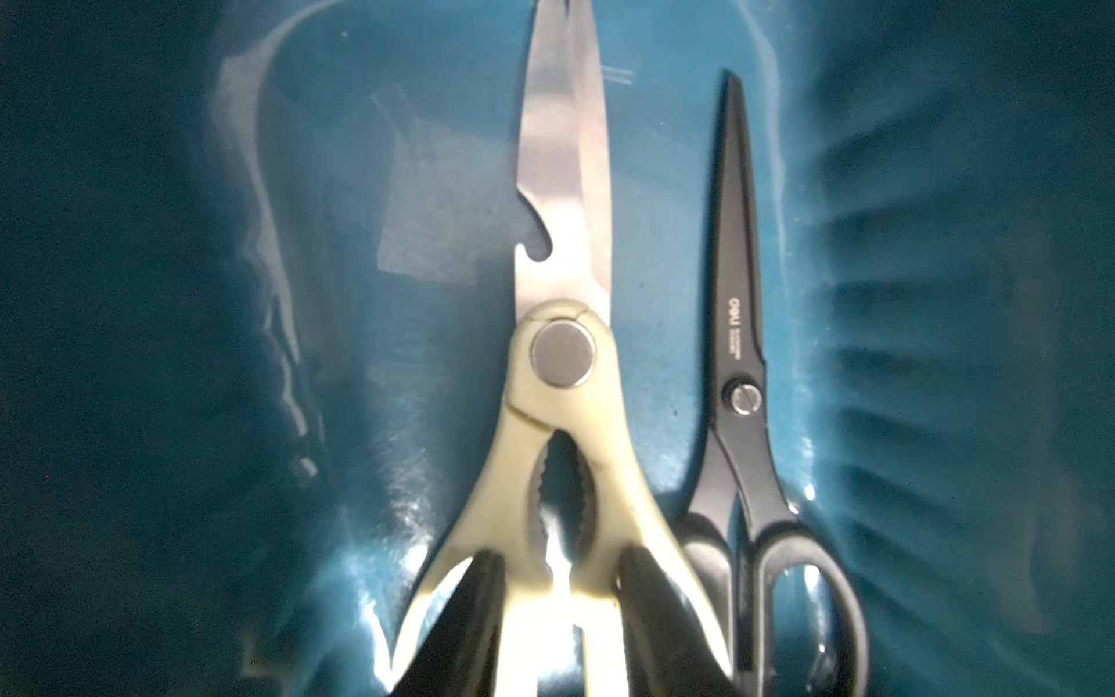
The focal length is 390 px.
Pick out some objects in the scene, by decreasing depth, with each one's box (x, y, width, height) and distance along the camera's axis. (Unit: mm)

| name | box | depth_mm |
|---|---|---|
| black scissors | [678, 76, 191, 619] | 108 |
| blue plastic bin | [0, 0, 1115, 697] | 90 |
| cream-handled kitchen scissors | [393, 0, 339, 697] | 84 |

